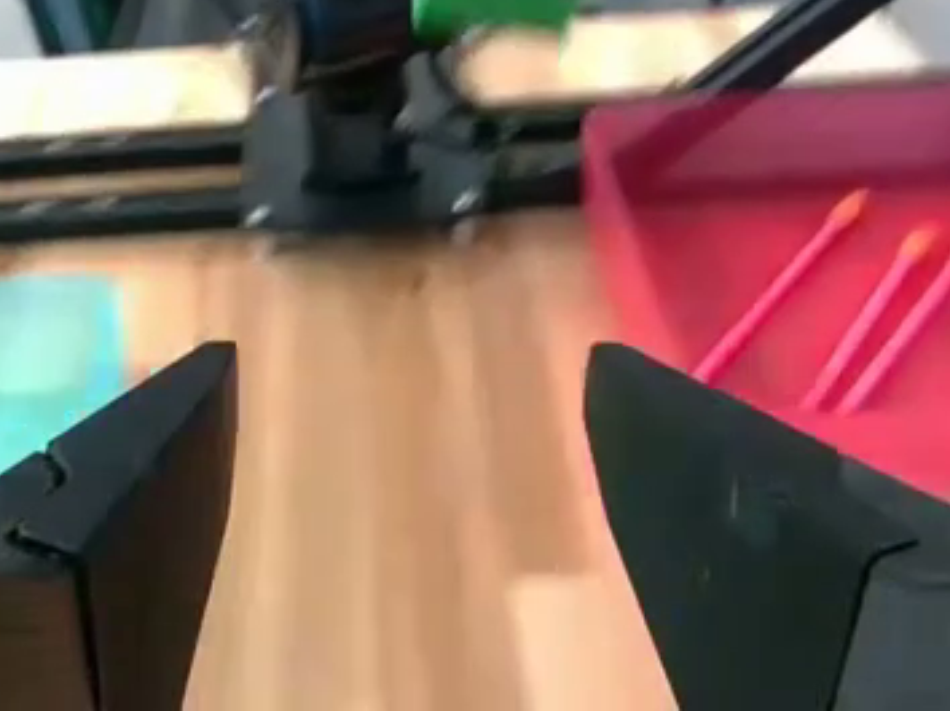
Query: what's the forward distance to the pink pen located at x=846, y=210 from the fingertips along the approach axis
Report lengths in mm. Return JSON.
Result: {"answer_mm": 334}
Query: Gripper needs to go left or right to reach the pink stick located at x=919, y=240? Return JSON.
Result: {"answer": "right"}
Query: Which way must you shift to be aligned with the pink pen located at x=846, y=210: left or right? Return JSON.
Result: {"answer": "right"}
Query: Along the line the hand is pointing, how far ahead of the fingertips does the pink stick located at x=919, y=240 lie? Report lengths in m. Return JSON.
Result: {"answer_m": 0.312}
